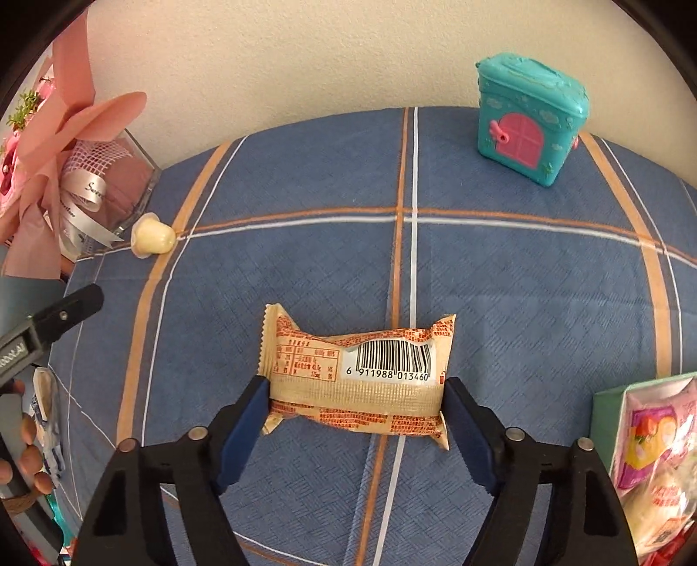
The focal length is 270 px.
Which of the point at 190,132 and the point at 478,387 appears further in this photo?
the point at 190,132

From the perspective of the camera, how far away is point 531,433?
105 millimetres

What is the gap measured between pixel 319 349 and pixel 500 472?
0.273 ft

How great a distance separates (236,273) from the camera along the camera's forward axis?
0.586 feet

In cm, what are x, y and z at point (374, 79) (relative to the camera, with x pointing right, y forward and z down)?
(2.3, 21.5, -24.9)

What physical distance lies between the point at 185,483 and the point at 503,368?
141mm

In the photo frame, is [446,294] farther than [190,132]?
No

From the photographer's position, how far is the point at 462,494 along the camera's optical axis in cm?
10.4

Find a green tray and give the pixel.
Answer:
(603, 401)

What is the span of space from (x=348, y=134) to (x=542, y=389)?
0.812ft

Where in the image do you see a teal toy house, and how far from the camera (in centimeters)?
(529, 118), 11.2 centimeters

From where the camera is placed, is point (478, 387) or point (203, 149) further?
point (203, 149)

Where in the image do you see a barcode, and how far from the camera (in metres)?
(355,379), 0.106 metres

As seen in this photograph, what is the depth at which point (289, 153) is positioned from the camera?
0.717ft

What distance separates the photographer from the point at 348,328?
0.146 m

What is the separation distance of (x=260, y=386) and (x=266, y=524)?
10.1 cm

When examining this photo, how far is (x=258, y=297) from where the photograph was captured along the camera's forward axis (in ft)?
0.547

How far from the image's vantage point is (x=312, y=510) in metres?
0.116

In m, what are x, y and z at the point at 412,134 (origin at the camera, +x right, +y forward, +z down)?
(0.051, 0.194, -0.149)

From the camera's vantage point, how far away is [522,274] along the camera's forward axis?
13.3cm
